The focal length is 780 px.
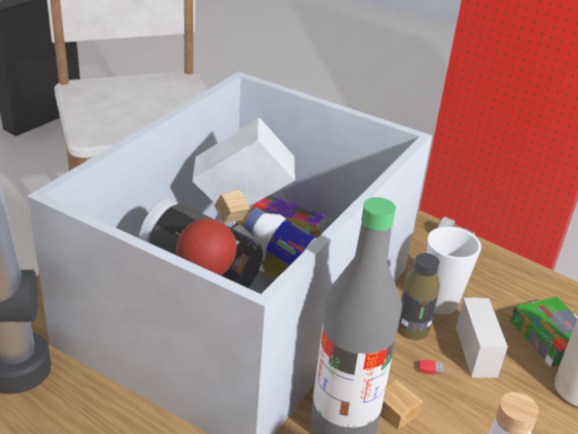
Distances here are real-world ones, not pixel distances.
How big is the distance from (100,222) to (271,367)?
228 mm

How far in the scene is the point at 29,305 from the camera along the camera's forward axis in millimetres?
823

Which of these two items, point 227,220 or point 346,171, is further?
point 346,171

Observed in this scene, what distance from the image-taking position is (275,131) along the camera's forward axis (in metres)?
1.113

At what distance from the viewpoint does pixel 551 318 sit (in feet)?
3.325

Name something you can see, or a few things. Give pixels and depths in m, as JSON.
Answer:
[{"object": "cup", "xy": [452, 267], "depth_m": 0.989}, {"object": "bottle", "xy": [358, 332], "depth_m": 0.750}, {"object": "block", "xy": [245, 165], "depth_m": 0.977}]

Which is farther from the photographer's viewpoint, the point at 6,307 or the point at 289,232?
the point at 289,232

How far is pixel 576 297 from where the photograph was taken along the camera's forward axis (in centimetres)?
109.7

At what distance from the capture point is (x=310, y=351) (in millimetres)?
871

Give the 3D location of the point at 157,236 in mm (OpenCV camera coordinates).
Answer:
(-153, 23, 902)

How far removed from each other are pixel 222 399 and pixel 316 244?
191 mm

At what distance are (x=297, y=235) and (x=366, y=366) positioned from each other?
0.213 meters

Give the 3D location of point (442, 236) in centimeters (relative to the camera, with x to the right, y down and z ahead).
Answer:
(20.5, 2.6, 103.7)

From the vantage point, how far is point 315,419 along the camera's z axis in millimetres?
855

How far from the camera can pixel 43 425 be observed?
2.797 feet

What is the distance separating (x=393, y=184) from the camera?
924 millimetres

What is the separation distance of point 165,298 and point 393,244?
35.6 centimetres

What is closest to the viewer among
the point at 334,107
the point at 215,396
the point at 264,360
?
the point at 264,360
